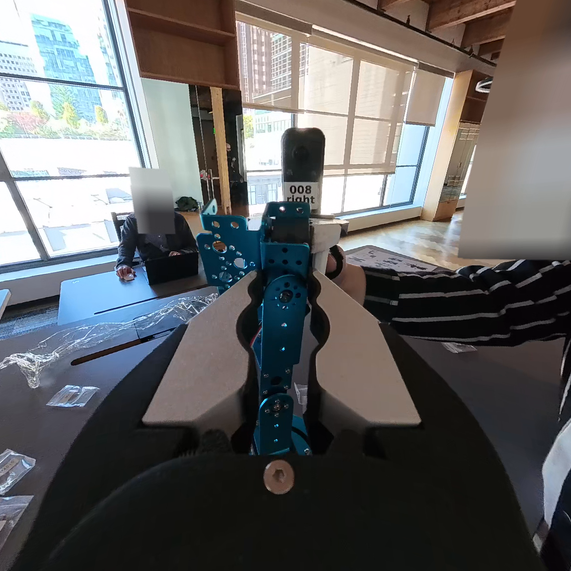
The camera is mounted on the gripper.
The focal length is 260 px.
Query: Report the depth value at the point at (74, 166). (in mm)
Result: About 2764 mm.
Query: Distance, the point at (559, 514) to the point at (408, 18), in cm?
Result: About 574.7 cm.
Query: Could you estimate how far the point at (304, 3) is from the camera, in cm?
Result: About 317.5 cm.
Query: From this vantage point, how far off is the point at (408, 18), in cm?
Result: About 395.3 cm.
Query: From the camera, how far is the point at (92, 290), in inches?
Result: About 63.9 in.
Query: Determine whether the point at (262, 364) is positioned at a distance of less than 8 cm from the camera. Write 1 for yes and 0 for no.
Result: 0
